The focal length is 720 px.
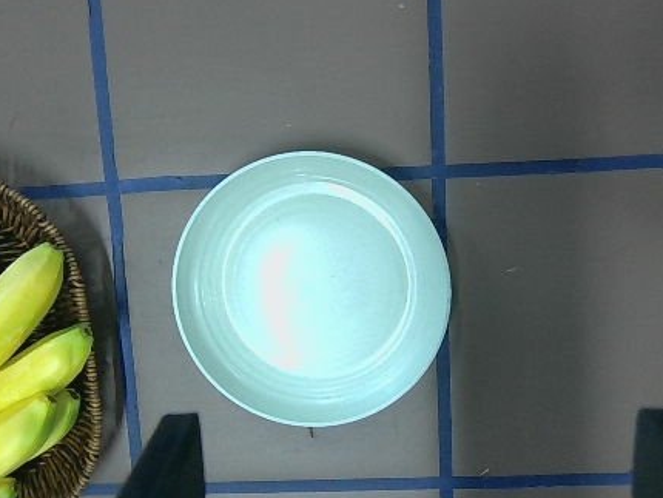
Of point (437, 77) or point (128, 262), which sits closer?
point (437, 77)

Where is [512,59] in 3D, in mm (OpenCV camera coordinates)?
(126, -132, 498)

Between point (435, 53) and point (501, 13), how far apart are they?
0.173 feet

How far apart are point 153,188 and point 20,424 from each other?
183 millimetres

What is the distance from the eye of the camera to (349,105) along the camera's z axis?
513mm

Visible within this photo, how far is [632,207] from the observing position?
50.4 centimetres

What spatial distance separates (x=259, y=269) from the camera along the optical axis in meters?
0.528

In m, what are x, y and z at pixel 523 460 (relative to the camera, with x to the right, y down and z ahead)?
(0.145, 0.160, 0.538)

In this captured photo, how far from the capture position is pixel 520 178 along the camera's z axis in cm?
50.9

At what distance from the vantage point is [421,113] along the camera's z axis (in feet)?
1.670

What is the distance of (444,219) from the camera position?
518 millimetres

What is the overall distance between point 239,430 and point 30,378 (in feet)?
0.509

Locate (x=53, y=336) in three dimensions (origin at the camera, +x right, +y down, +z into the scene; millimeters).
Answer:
(-187, 59, 494)

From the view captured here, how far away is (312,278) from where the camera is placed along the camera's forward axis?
526 mm

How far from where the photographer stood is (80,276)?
0.514 meters

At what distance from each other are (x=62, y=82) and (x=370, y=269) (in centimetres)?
26.0

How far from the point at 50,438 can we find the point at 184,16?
30.7 cm

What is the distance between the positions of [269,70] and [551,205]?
0.732 feet

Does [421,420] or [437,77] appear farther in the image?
[421,420]

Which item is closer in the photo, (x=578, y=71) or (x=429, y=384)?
(x=578, y=71)

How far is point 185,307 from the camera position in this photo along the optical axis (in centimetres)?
52.1
